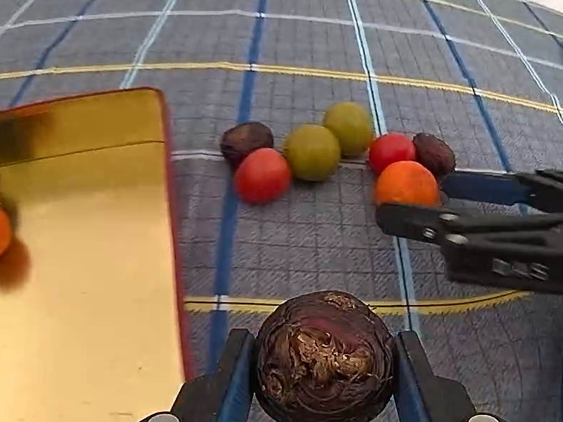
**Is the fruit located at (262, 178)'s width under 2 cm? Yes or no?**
no

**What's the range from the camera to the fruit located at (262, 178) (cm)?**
24.9

